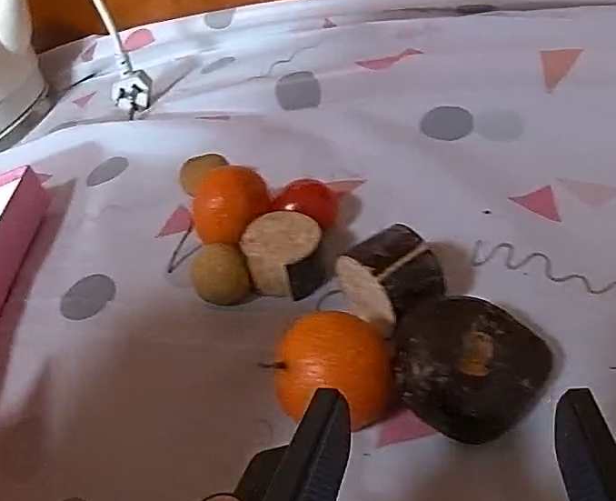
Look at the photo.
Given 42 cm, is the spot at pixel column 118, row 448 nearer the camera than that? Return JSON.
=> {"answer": true}
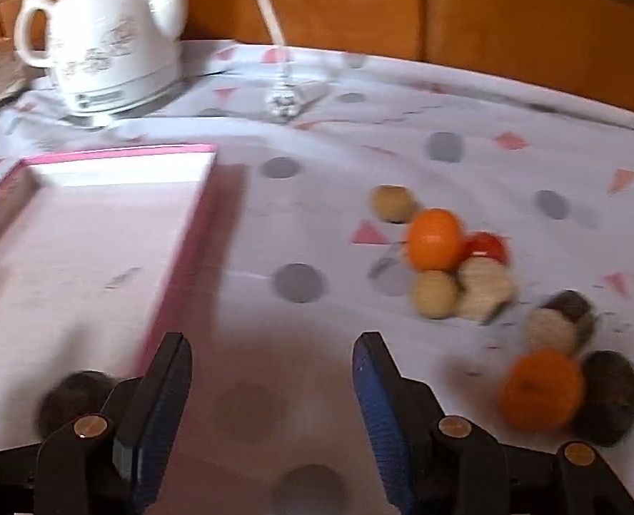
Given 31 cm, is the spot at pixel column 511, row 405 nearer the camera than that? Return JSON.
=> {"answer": true}
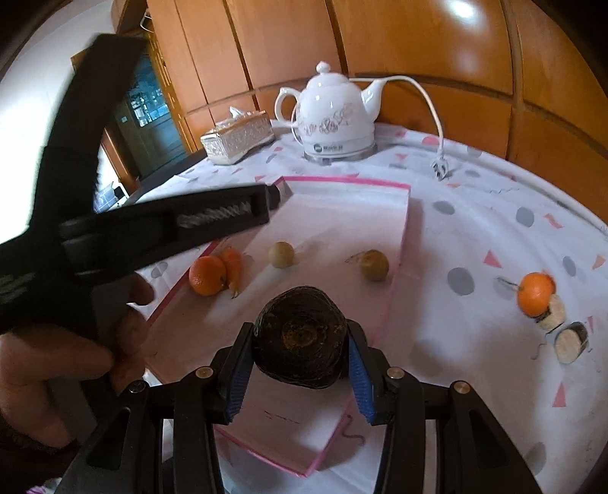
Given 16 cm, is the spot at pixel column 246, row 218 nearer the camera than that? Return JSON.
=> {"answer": true}
